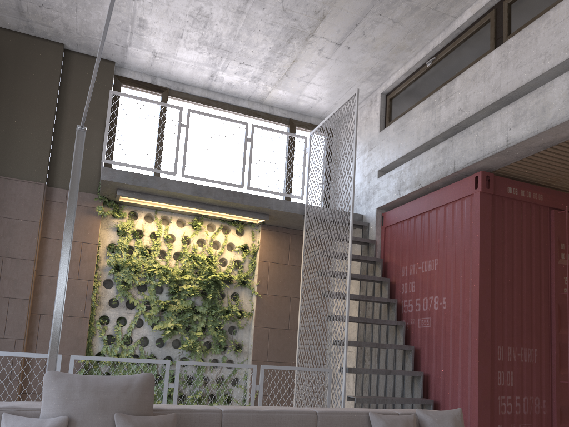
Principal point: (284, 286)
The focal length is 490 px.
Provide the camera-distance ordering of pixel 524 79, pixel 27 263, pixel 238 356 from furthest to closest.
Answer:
pixel 238 356, pixel 27 263, pixel 524 79

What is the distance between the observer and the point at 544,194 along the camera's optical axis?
552 centimetres

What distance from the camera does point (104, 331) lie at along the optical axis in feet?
21.9

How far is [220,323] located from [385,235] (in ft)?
8.83

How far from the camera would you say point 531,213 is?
5.46 m

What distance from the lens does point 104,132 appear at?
22.4 ft

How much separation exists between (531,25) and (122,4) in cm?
451

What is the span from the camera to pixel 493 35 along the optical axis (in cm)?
518

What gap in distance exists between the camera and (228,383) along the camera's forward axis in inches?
285

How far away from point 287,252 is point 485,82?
11.9ft

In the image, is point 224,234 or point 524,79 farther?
point 224,234

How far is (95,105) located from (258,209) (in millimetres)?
2707

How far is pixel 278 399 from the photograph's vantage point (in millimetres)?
7319

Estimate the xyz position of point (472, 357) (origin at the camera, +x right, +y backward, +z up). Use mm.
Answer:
(1932, -5006, -721)

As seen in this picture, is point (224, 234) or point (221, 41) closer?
point (221, 41)

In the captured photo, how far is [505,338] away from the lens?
16.8 ft

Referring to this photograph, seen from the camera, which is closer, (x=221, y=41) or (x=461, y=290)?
(x=461, y=290)

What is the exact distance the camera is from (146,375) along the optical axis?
2.65 metres

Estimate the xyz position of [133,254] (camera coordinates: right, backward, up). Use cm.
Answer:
(-214, -690, 45)

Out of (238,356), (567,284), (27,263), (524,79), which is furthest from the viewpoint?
(238,356)

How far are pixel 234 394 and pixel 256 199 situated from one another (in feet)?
9.45

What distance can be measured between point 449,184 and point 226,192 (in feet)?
9.23

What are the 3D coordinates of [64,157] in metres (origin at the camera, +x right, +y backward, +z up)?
(-2.98, -6.61, 1.76)
